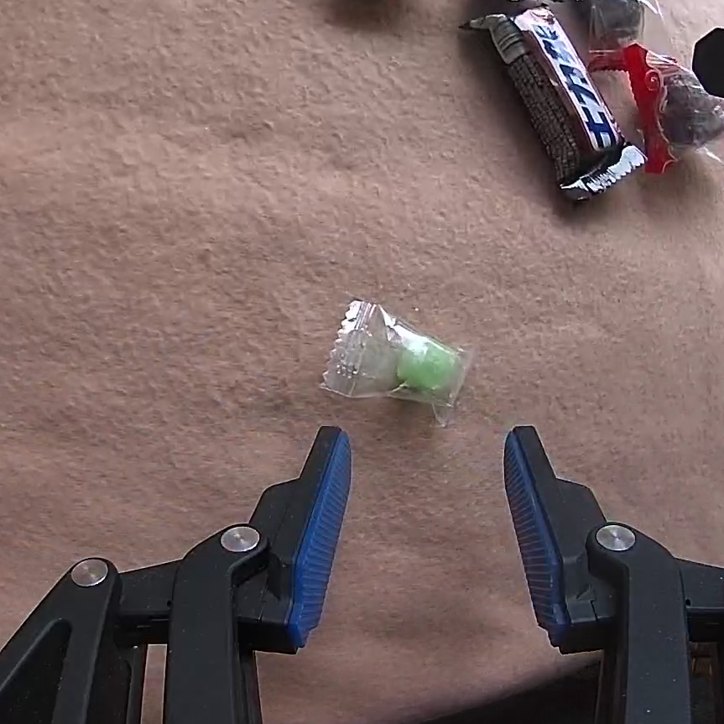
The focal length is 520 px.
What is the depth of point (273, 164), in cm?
13.5
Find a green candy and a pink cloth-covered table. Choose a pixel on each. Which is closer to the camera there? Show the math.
Green candy: at (400, 365), depth ≈ 13.8 cm
Pink cloth-covered table: at (102, 221), depth ≈ 11.2 cm
Compare the depths: 11.2 < 13.8
Closer: pink cloth-covered table
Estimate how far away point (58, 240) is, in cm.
10.6
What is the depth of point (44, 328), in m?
0.10
